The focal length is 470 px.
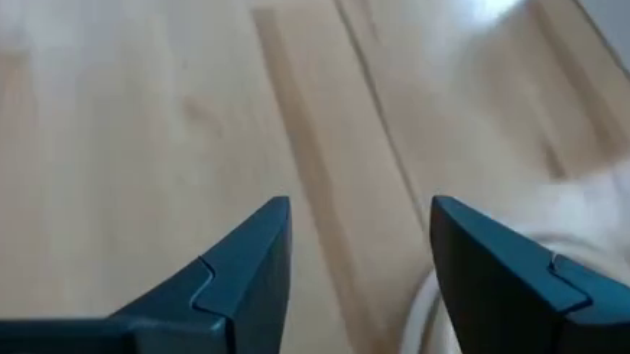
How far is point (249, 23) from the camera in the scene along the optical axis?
205 millimetres

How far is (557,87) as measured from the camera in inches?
9.63

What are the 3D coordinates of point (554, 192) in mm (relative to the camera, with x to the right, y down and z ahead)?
(113, 7, 219)

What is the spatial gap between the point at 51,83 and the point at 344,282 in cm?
13.0

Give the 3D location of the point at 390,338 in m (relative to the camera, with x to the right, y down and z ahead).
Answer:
(0.027, 0.058, 0.173)

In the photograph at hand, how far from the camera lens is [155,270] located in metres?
0.16

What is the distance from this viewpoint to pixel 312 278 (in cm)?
17.3

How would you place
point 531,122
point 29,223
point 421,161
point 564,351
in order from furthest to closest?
point 531,122 → point 421,161 → point 29,223 → point 564,351

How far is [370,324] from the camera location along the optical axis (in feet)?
0.57

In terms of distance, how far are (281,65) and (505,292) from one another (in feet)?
0.48

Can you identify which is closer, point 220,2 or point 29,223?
point 29,223

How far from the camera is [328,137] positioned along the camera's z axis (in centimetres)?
19.5

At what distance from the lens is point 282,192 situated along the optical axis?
18.1 centimetres

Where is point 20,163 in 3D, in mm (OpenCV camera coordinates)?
(-99, -4, 159)

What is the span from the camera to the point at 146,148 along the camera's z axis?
0.17 meters

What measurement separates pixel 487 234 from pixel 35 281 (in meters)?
0.14

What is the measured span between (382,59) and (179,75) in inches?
3.63

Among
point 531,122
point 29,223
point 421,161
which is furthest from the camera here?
point 531,122

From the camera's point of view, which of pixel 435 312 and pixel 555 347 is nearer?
pixel 555 347

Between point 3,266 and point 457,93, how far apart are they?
0.634 ft

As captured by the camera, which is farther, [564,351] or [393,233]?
[393,233]

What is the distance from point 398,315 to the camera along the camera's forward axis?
0.18m

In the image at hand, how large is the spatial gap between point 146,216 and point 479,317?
0.12 meters
